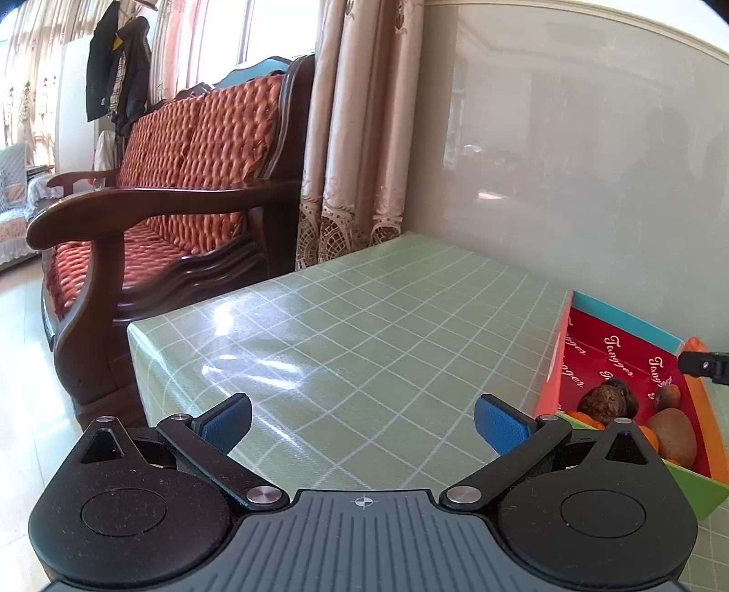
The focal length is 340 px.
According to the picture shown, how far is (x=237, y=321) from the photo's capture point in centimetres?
31.0

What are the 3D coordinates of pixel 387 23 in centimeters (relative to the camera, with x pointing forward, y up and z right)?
(48.5, 57.1, 4.5)

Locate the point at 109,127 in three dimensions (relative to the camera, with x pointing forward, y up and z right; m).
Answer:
(1.432, 1.169, -1.597)

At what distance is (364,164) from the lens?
625 mm

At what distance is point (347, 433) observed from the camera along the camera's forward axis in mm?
213

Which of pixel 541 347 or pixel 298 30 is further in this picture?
pixel 298 30

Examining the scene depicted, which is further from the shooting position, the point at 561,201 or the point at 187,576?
the point at 561,201

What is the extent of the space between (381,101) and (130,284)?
0.627 meters

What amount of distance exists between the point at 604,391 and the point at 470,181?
504mm

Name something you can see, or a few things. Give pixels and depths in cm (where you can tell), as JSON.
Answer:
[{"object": "wooden armchair", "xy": [158, 196], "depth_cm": 47.0}, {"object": "kiwi", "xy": [672, 436]}, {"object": "brown walnut-like fruit", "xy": [606, 399], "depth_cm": 20.8}]

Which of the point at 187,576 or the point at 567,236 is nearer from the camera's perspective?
the point at 187,576

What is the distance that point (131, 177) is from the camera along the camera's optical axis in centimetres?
128.8

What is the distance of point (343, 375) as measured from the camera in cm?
26.5

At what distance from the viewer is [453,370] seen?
28.6cm

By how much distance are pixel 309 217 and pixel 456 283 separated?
0.342m

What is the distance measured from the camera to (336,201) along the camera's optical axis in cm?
62.1

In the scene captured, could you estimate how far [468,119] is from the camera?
559mm

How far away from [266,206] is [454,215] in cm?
39.8
